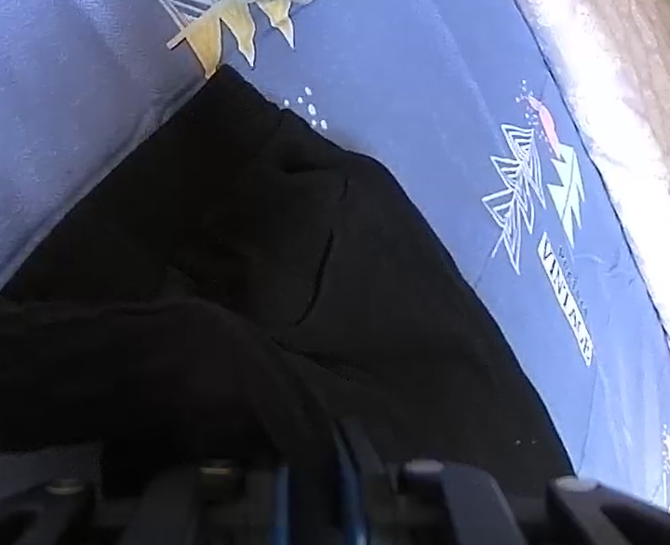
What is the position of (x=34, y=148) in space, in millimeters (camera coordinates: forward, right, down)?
(249, -117, -48)

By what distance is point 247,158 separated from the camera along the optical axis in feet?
1.015

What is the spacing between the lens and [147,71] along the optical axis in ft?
0.995

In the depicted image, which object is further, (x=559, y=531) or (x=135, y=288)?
(x=135, y=288)

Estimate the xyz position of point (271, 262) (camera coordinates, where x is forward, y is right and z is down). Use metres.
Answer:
(0.311, -0.029, -0.005)

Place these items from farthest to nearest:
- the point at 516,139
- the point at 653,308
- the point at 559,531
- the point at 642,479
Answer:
the point at 653,308 > the point at 642,479 > the point at 516,139 > the point at 559,531

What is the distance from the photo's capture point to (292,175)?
0.327m

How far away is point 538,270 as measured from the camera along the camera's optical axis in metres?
0.649

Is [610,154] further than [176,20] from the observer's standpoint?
Yes

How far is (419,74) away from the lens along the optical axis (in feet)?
1.724

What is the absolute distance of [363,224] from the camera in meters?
0.363

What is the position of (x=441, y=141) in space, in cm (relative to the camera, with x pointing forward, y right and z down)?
(53.1, 8.4, -10.3)

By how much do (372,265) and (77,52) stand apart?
183 millimetres

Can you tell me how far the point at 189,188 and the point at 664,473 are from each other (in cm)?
89.8

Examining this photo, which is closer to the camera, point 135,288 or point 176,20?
point 135,288

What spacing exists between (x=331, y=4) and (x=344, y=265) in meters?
0.203

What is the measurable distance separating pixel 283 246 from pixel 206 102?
7.5 cm

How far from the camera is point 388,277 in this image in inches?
14.67

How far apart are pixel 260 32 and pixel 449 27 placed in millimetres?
280

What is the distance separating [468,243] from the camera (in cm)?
53.1

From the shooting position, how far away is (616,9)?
951mm

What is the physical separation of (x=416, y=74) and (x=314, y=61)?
0.134 metres

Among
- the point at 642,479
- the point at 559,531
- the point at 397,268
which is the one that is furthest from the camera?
the point at 642,479
